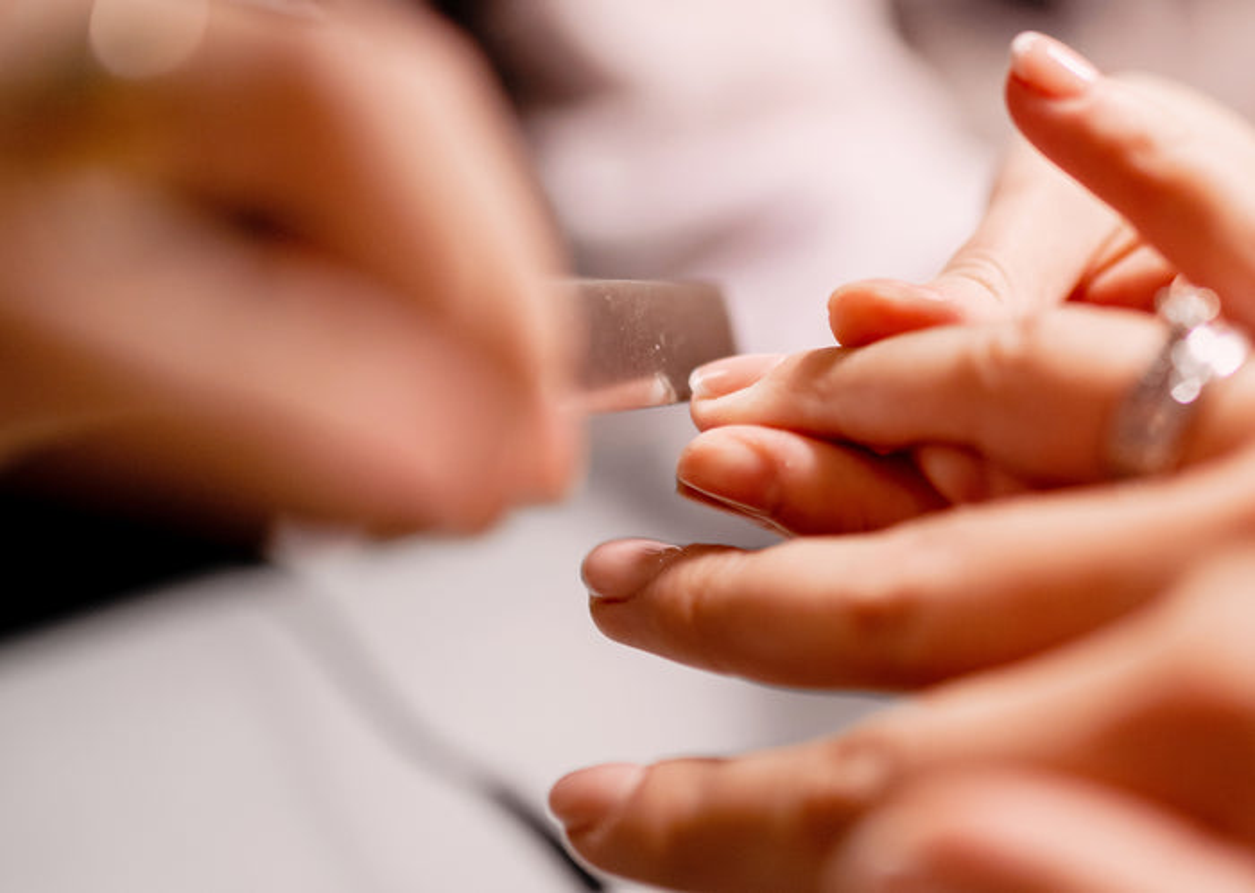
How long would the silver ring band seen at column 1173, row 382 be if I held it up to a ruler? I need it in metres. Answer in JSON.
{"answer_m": 0.021}
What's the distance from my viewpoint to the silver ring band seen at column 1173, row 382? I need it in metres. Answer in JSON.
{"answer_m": 0.150}
